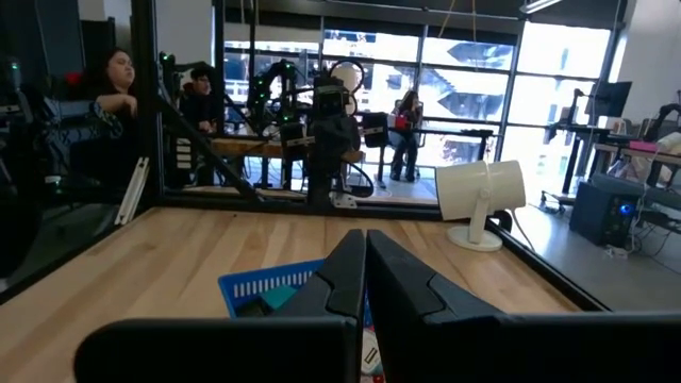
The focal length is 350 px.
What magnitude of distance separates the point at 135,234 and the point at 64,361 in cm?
30.9

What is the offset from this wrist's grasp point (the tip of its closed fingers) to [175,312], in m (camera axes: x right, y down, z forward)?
(-0.202, 0.127, 0.294)

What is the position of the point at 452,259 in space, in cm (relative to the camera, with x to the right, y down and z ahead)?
(19.9, 12.4, 60.3)

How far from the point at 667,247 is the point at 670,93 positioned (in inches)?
60.83

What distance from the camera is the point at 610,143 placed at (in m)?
3.37

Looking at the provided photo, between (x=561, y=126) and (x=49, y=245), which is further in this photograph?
(x=561, y=126)

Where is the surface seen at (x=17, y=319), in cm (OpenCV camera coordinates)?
(-34.6, 14.2, 37.0)

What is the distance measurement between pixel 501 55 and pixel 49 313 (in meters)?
4.62

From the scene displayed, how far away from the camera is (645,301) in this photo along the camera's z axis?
215.1 centimetres

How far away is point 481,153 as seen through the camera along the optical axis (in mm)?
4117

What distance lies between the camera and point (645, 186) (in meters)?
2.97

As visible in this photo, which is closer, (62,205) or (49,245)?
(49,245)

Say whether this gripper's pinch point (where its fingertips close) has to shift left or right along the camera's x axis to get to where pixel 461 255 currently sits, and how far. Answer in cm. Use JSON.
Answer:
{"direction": "right", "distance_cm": 21.0}

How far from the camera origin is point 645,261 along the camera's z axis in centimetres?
276.4

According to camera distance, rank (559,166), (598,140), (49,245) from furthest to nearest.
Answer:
(559,166) → (598,140) → (49,245)

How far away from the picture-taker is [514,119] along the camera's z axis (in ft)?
13.73

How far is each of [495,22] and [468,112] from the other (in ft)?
3.42

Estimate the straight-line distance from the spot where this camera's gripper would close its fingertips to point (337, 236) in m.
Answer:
0.56

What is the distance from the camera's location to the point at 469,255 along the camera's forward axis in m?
0.62

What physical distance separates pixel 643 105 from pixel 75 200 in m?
4.69

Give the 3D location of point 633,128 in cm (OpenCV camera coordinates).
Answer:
(292.6, -59.4, 339.6)

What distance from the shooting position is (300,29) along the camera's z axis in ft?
13.28

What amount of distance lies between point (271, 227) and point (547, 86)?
4.48 m

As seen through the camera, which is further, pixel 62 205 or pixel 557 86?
pixel 557 86

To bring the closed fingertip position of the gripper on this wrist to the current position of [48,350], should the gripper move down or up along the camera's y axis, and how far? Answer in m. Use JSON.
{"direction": "down", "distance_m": 0.139}

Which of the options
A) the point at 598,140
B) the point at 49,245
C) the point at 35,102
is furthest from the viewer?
the point at 598,140

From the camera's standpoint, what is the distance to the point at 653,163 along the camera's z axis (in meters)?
3.06
